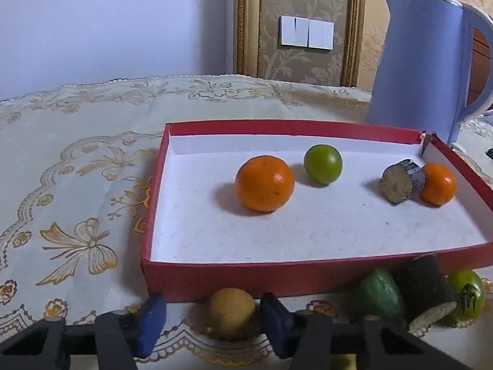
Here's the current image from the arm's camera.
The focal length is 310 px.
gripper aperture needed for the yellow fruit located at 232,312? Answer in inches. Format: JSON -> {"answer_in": 0.9}
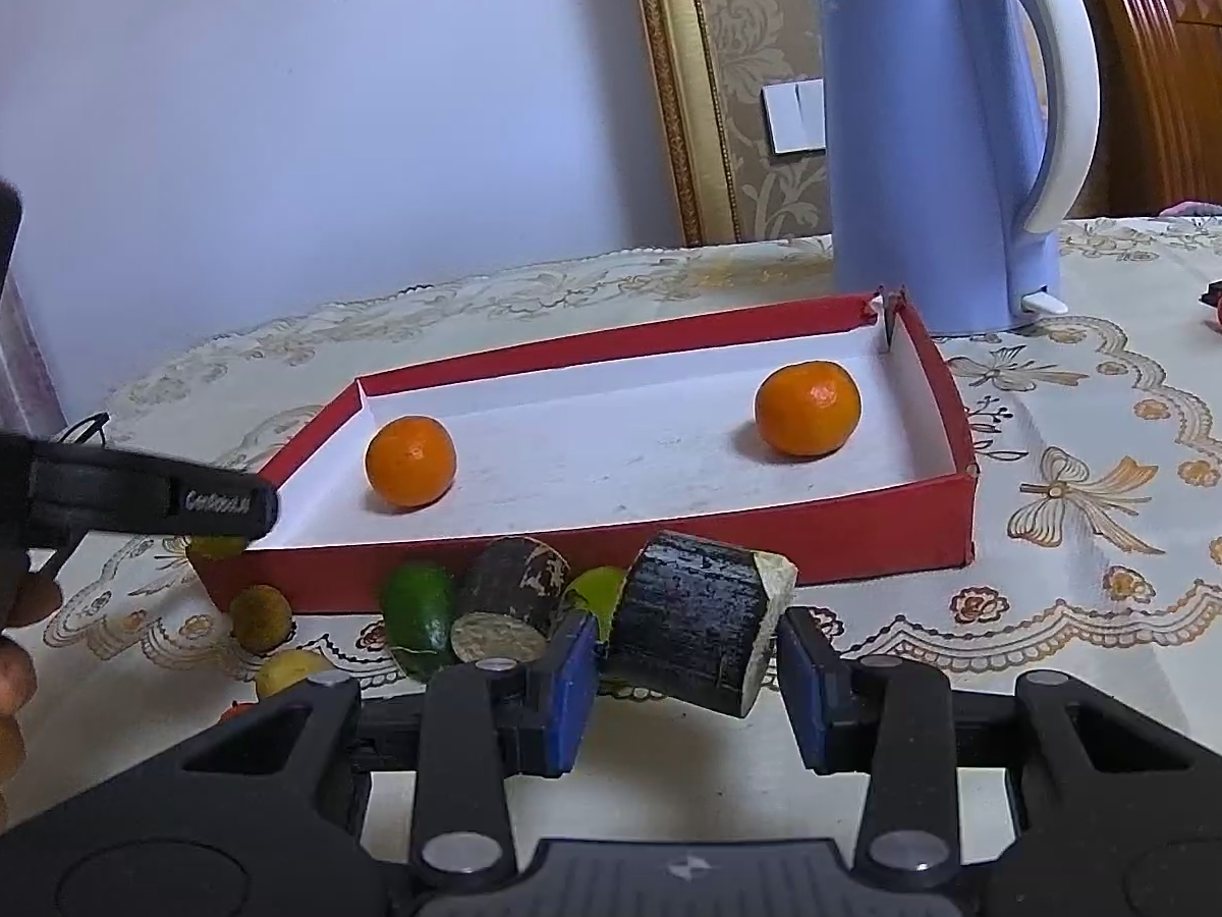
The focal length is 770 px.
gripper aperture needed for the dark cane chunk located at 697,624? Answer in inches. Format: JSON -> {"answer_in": 1.1}
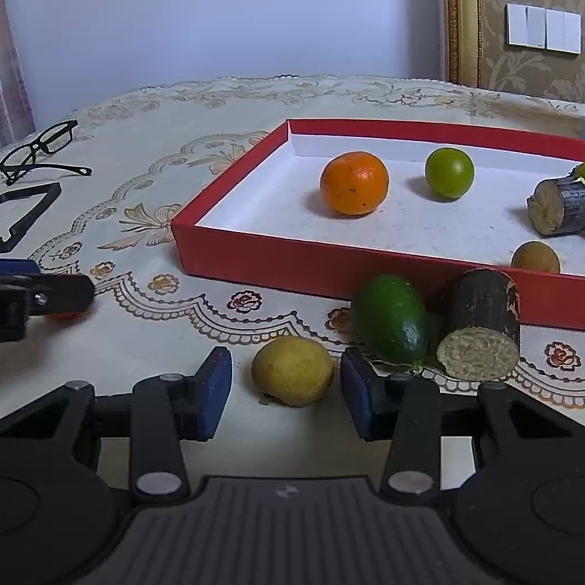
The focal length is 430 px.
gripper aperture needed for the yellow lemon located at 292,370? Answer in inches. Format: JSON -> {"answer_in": 1.2}
